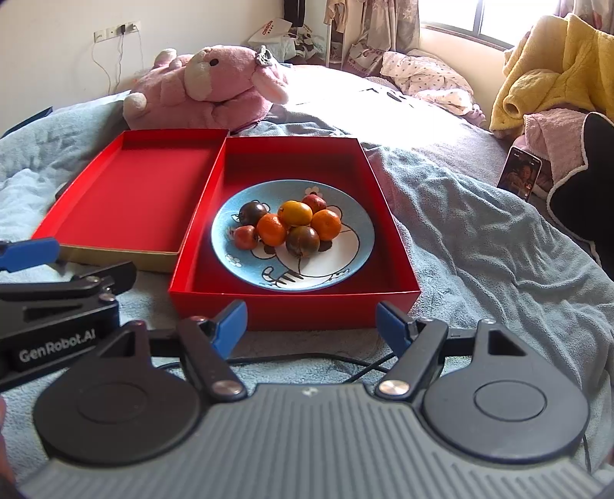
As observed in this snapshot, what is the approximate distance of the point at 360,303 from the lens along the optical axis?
0.252 m

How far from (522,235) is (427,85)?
1782 millimetres

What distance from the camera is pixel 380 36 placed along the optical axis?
5.908 feet

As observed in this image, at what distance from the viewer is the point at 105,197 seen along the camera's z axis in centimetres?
36.7

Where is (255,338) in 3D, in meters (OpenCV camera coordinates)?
(-0.055, 0.099, 0.263)

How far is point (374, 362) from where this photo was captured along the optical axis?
0.796ft

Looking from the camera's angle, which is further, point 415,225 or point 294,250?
point 415,225

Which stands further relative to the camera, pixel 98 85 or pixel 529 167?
pixel 98 85

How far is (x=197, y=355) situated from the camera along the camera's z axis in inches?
2.68

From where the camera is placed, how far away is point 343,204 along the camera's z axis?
407 millimetres

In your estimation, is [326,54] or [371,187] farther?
[326,54]

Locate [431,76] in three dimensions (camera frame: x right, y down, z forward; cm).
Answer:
(85.1, -113.4, 165.7)

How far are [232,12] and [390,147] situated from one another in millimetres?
2168

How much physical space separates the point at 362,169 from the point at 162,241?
314mm

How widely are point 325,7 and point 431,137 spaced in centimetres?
185.6

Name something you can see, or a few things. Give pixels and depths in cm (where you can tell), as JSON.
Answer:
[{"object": "pink plush toy", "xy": [207, 88], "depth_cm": 52.2}, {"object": "phone", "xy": [520, 177], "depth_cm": 45.9}, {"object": "blue cartoon plate", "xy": [345, 261], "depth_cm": 34.4}, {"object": "cable", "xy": [307, 356]}]

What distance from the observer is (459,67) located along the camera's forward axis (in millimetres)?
1588

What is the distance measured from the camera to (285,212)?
1.160 feet
